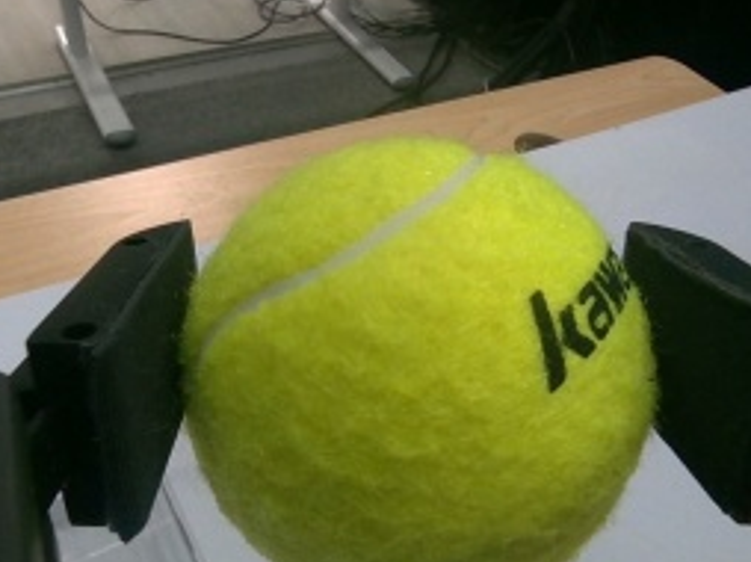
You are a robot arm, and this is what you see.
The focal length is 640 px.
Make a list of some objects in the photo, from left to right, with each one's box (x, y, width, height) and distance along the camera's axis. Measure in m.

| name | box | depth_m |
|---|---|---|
| black cable | [355, 9, 83, 29] | 2.097 |
| black cable | [370, 33, 88, 82] | 2.035 |

